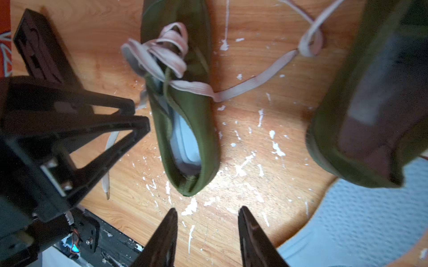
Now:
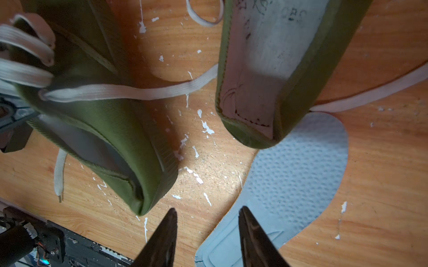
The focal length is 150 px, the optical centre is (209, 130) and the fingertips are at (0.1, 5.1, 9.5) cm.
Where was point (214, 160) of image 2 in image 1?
[280, 182]
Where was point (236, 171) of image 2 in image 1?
[303, 196]
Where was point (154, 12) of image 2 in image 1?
[239, 33]
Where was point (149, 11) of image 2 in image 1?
[235, 31]
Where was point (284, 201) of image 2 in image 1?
[355, 236]
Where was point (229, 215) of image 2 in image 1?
[293, 240]
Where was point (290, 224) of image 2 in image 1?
[360, 261]
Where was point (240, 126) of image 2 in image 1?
[357, 165]
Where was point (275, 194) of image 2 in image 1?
[346, 228]
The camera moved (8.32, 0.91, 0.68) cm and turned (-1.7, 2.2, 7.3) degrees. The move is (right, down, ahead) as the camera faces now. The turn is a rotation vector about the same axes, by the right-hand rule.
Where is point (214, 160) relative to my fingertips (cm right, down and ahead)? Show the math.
In image 1: (280, 182)
Lens distortion: small
Corrected for the turn = (280, 182) rotated by (1.7, -2.2, -7.3) degrees = (278, 167)
Shift in x = 278 - 214 = 64 px
Pixels from centre = 278 - 209 = 69 px
Depth = (focal length * move right - pixels from centre * move ahead) / shift = (150 * 8.32 - 69 * 0.68) / 64 = (1248 - 46.92) / 64 = 1201.08 / 64 = 18.8 cm
Right of the camera: about 0.7 cm
Down from the camera: about 3.6 cm
From the fingertips = (right, down, depth) - fingertips = (0.7, 3.6, 18.8) - (0.1, 5.1, 9.5) = (0.6, -1.5, 9.3) cm
Would closing now pinch that exact spot? no
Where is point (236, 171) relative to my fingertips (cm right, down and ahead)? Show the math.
In image 1: (303, 196)
Lens distortion: small
Corrected for the turn = (303, 196) rotated by (1.7, -2.2, -7.3) degrees = (301, 178)
Shift in x = 301 - 236 = 65 px
Pixels from centre = 301 - 209 = 92 px
Depth = (focal length * move right - pixels from centre * move ahead) / shift = (150 * 8.32 - 92 * 0.68) / 65 = (1248 - 62.56) / 65 = 1185.44 / 65 = 18.2 cm
Right of the camera: about 3.3 cm
Down from the camera: about 4.7 cm
From the fingertips = (right, down, depth) - fingertips = (3.3, 4.7, 18.2) - (0.1, 5.1, 9.5) = (3.2, -0.4, 8.7) cm
Would closing now pinch that exact spot? no
